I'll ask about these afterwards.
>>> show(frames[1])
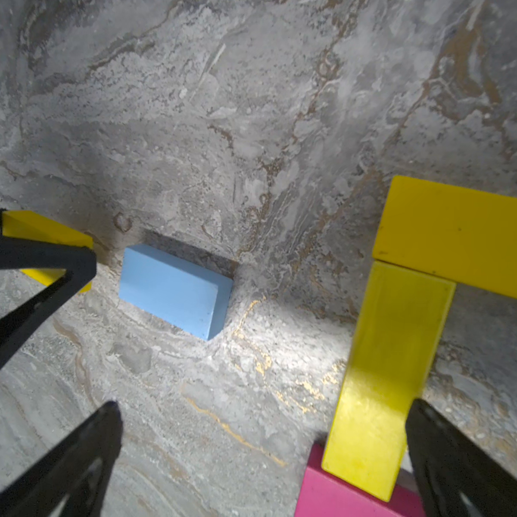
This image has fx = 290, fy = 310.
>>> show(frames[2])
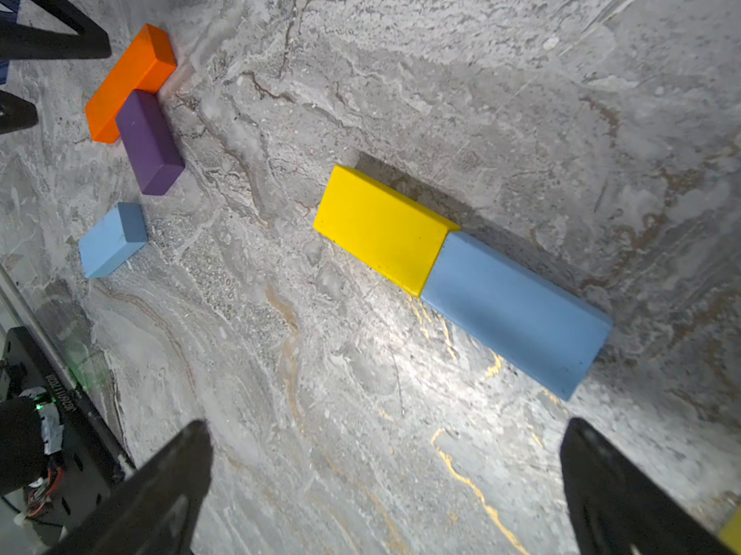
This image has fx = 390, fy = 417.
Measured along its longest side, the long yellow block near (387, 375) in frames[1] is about 8.9 cm.
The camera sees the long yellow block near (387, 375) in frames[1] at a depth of 11.5 cm.
